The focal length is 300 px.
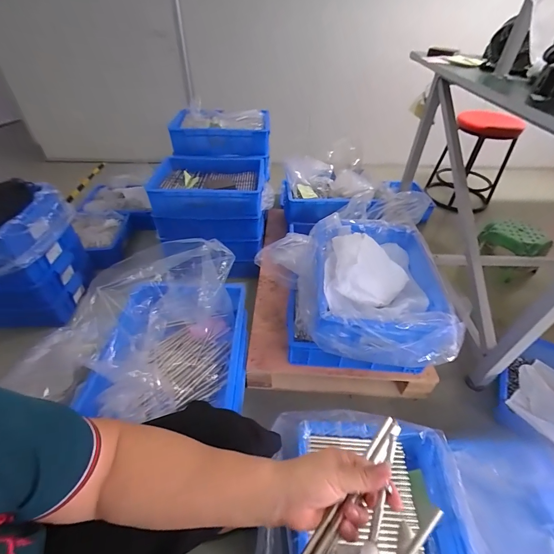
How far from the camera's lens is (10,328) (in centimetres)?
109.3

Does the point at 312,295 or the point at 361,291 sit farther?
the point at 312,295

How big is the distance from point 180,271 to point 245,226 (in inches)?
17.73

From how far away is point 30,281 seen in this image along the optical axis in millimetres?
949

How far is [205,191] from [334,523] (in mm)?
962

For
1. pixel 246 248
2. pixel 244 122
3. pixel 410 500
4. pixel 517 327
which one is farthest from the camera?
pixel 244 122

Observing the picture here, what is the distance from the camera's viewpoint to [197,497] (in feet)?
1.00

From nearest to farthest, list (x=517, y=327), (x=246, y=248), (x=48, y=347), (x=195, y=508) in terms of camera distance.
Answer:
(x=195, y=508)
(x=517, y=327)
(x=48, y=347)
(x=246, y=248)

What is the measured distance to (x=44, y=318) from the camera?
1.09 meters

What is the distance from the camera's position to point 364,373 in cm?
86.8

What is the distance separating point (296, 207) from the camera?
1218 millimetres

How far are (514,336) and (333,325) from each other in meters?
0.51

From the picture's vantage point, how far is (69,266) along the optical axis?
1141 millimetres

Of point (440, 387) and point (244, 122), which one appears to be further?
point (244, 122)

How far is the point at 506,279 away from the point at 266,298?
108.9 cm

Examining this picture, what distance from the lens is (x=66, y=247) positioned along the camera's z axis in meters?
1.13

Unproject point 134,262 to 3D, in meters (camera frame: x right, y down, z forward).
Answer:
(-0.321, -0.033, 0.673)

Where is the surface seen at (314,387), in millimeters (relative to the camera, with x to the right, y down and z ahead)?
(114, 340, 918)

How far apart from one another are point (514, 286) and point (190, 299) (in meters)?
1.46

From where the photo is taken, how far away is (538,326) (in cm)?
73.2

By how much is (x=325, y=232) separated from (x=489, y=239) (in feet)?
3.03

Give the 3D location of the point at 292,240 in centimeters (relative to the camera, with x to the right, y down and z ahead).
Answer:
(5.3, -12.5, 103.0)

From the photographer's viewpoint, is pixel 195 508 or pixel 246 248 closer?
pixel 195 508
